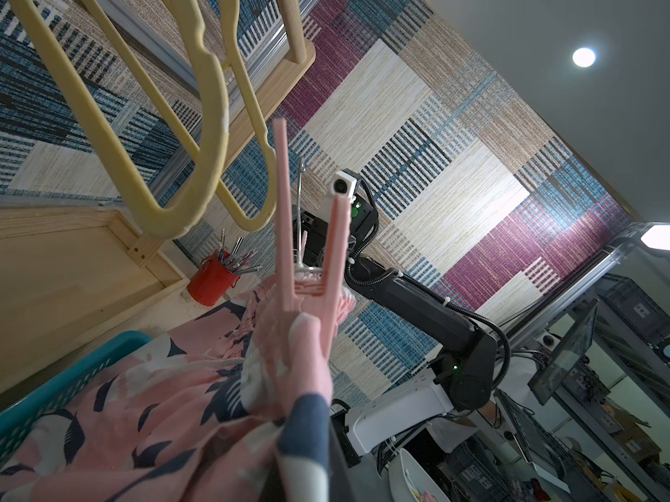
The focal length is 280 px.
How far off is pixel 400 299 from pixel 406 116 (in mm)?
466

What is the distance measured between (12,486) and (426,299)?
1.702ft

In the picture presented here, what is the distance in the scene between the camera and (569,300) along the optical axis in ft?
2.529

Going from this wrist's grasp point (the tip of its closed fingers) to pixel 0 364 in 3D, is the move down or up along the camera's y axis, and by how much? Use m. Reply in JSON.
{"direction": "down", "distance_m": 0.074}

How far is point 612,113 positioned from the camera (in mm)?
1633

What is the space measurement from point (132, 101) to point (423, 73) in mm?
679

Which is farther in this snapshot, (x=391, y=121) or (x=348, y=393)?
(x=348, y=393)

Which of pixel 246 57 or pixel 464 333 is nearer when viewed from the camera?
pixel 464 333

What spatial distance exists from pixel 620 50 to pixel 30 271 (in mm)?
2208

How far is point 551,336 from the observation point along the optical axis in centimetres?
76.6

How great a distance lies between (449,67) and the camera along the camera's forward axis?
713 millimetres

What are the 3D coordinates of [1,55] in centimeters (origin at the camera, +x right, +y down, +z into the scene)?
(-47.1, -26.0, 35.1)

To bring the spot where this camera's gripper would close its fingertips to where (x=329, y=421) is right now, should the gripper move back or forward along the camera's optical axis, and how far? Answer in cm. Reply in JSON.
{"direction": "back", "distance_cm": 2.0}

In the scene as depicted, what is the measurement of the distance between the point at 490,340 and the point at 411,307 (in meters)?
0.136

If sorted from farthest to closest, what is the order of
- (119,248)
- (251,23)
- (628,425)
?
(628,425)
(251,23)
(119,248)

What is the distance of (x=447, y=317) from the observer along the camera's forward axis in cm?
51.4

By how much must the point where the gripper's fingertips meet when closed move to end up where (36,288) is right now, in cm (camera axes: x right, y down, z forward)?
(-41.9, 0.3, 27.1)

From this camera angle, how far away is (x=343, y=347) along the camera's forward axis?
0.811 m

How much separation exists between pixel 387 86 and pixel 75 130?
0.694m

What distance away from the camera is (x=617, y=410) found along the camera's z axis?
181.5 centimetres

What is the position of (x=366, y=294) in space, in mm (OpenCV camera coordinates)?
(52, 72, 509)

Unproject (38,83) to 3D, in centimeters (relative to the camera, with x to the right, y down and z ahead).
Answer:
(-47.5, -25.2, 40.4)

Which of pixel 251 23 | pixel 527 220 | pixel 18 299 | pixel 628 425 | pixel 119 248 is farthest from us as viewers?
pixel 628 425

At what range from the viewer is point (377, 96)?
0.726m

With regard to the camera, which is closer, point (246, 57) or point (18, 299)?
point (18, 299)

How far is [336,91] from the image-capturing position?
72.8 centimetres

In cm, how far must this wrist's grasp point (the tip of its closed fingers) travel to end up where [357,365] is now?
77.1
